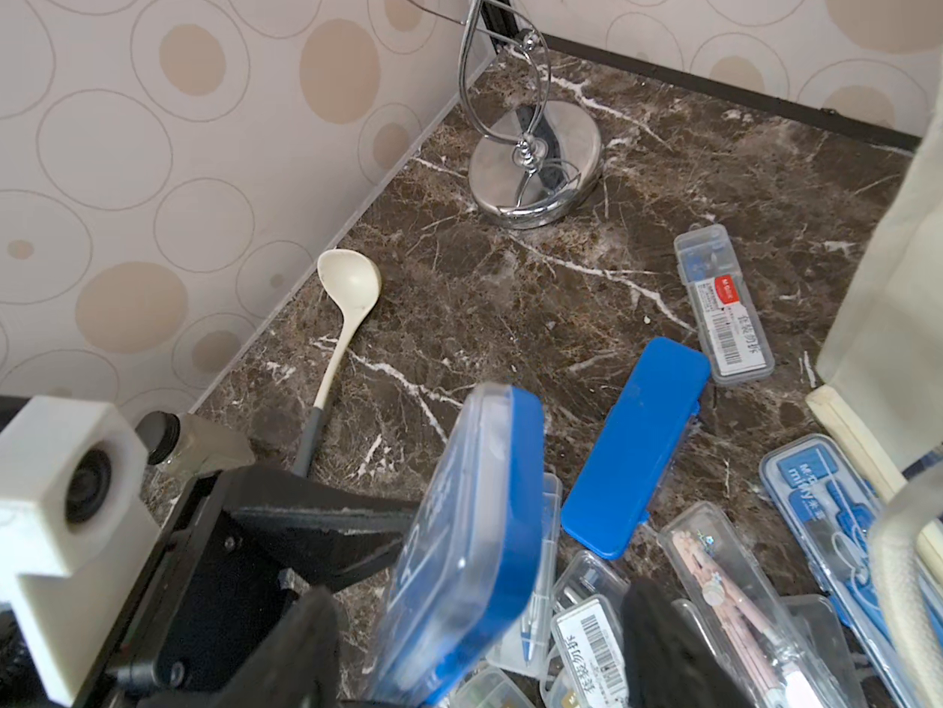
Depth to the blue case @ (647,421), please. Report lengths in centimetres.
It's roughly 37.5 centimetres from the lens.
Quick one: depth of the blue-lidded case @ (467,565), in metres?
It's 0.092 metres away.
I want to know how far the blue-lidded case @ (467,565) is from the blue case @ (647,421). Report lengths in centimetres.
About 31.2 centimetres, straight-line.
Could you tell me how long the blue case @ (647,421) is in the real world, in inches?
Roughly 6.2 inches at its longest.
